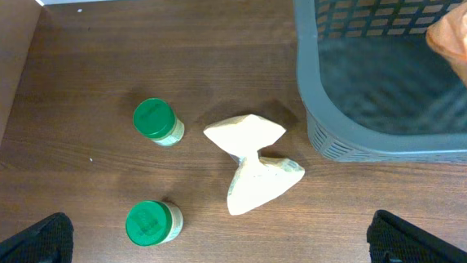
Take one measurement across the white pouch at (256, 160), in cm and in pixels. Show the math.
Physical size ~ 14.6 cm
Endpoints: (241, 116), (270, 200)
Size in pixels = sqrt((270 - 241)**2 + (200 - 116)**2) = 89 px
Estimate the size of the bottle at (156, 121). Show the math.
Physical size ~ 9.7 cm
Endpoints: (140, 104), (177, 142)
Size in pixels = sqrt((177 - 140)**2 + (142 - 104)**2) = 53 px
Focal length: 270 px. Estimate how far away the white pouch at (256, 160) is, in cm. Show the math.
Distance from the camera = focal length * physical size / size in pixels = 270 * 14.6 / 89 = 44.3 cm
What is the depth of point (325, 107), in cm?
20.8
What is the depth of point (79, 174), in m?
0.522
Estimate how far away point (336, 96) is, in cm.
47.3
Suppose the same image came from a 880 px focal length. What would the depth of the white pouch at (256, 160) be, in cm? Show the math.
Distance from the camera = focal length * physical size / size in pixels = 880 * 14.6 / 89 = 144.4 cm
